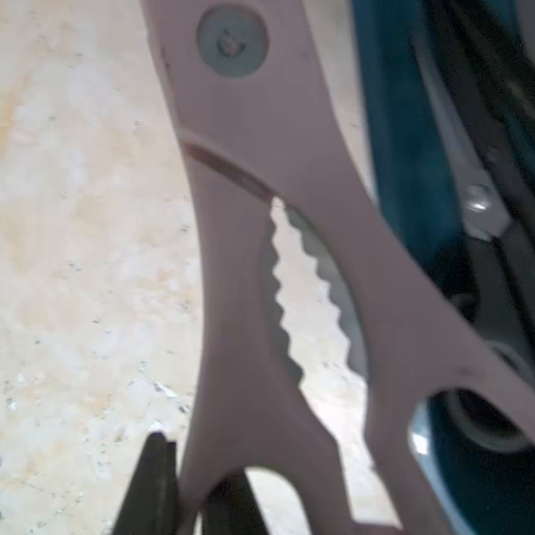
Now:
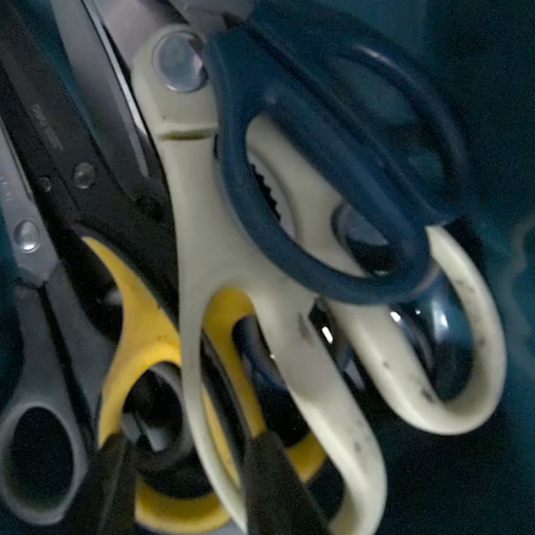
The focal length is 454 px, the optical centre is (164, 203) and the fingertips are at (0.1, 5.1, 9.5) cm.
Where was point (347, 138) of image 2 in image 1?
out of view
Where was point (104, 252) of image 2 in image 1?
out of view
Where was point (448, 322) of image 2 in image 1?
out of view
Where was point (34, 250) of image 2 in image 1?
[484, 209]
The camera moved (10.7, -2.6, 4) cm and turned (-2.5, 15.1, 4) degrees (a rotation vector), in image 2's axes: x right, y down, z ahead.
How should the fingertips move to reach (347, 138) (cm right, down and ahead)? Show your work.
Match in image 1: out of view, so can't triangulate
Estimated depth ≈ 10.1 cm
Right of the camera = (x − centre x) × depth / focal length = (347 − 164) × 10.1 / 454 = 4.1 cm
Down from the camera = (y − centre y) × depth / focal length = (138 − 203) × 10.1 / 454 = -1.4 cm
Offset = (right, down, depth) − fingertips = (4.1, -1.4, 10.1) − (0.1, 5.1, 9.5) = (4.0, -6.5, 0.6) cm
Between the fingers? no
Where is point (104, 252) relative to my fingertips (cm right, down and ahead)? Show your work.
Match in image 1: out of view, so can't triangulate
Estimated depth ≈ 12.2 cm
Right of the camera = (x − centre x) × depth / focal length = (104 − 164) × 12.2 / 454 = -1.6 cm
Down from the camera = (y − centre y) × depth / focal length = (252 − 203) × 12.2 / 454 = 1.3 cm
Offset = (right, down, depth) − fingertips = (-1.6, 1.3, 12.2) − (0.1, 5.1, 9.5) = (-1.7, -3.8, 2.7) cm
Between the fingers? no
